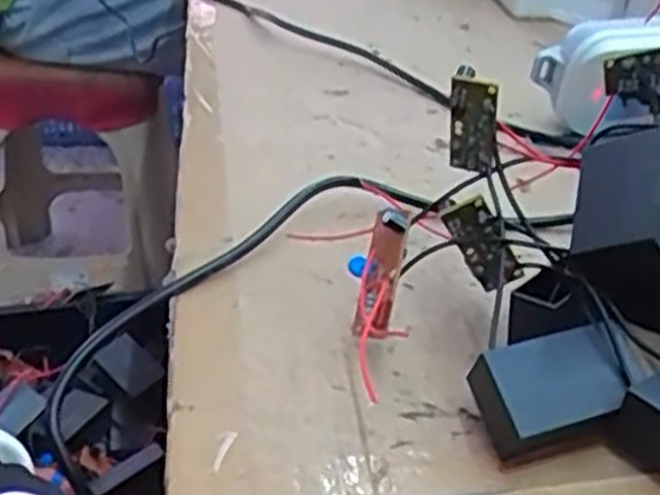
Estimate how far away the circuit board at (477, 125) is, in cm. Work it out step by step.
Opposite edges: (472, 67), (468, 171)
True size ≈ 3.6 cm
Size in pixels = √((472 − 468)² + (171 − 67)²) = 104 px
Focal length ≈ 910 px
Depth = focal length × true size ÷ size in pixels = 910 × 3.6 ÷ 104 = 31.5 cm
